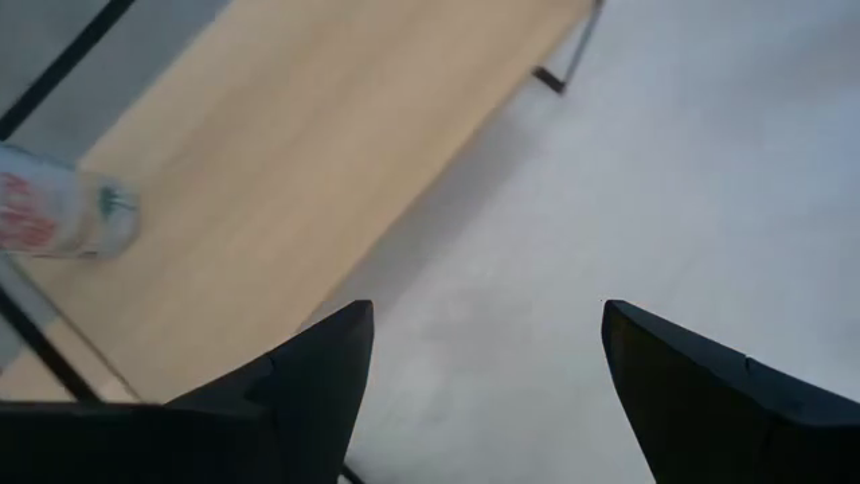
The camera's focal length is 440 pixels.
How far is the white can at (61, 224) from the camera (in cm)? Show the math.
Actual size ~ 5.1 cm
Edge pixels: (56, 256), (72, 168)
Apparent size = sqrt((72 - 56)**2 + (256 - 168)**2) = 89 px
Distance from the camera = focal length * actual size / apparent size = 440 * 5.1 / 89 = 25.2 cm
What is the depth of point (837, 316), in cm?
39.4
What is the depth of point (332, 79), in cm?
30.6
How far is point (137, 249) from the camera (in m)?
0.298
